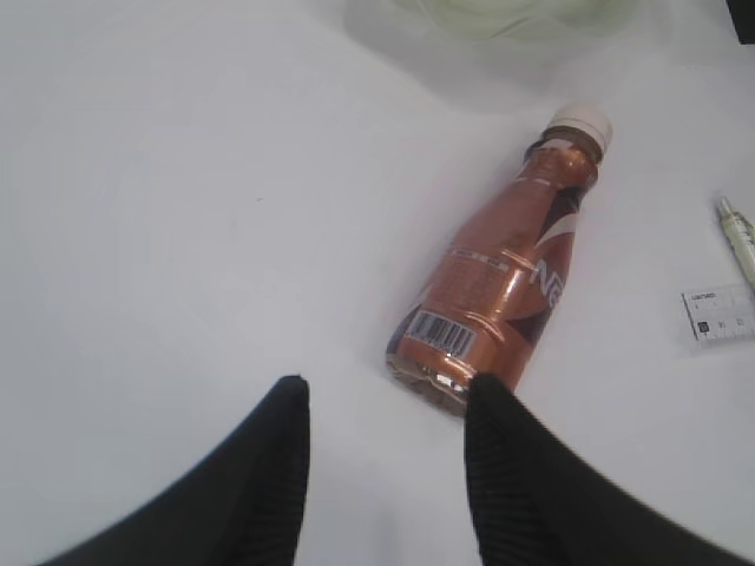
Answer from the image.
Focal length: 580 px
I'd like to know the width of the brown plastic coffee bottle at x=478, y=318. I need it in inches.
2.0 in
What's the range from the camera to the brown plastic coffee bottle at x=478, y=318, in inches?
9.3 in
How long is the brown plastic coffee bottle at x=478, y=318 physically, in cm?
16.4 cm
